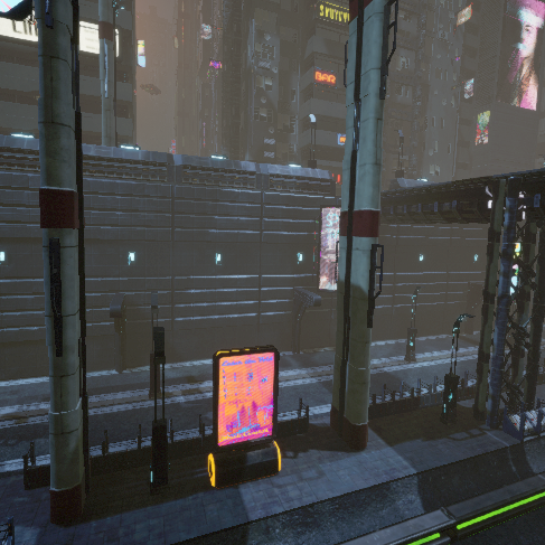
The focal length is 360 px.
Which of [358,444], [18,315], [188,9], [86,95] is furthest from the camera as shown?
[188,9]

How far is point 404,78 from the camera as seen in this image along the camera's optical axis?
42.2 meters

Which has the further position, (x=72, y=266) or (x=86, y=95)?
(x=86, y=95)

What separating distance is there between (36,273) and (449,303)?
3215 centimetres

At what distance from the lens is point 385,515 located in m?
12.8

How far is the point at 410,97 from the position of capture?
140ft

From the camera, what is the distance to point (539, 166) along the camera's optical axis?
67.0 m

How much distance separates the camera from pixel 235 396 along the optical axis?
66.4 ft

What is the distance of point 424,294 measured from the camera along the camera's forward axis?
103 feet

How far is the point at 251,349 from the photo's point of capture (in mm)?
13301

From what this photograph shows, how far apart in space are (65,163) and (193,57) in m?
78.9

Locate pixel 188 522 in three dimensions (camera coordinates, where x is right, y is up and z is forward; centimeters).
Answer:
(-261, -789, 1174)

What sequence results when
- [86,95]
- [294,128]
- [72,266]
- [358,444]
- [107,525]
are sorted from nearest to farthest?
[72,266] → [107,525] → [358,444] → [86,95] → [294,128]

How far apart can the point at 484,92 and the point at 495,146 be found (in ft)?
24.8

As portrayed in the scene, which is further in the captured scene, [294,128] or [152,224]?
[294,128]

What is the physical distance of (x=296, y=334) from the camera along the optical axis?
27.3 m

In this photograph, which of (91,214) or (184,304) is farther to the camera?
(184,304)

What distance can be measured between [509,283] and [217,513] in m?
15.3

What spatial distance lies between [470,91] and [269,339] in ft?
150

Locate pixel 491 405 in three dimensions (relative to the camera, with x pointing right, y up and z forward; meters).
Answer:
(10.69, -6.46, 16.79)

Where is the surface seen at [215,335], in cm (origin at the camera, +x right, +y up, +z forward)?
(-394, -442, 2587)

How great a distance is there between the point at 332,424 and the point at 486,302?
31.3 ft

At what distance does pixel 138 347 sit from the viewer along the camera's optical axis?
24331 mm
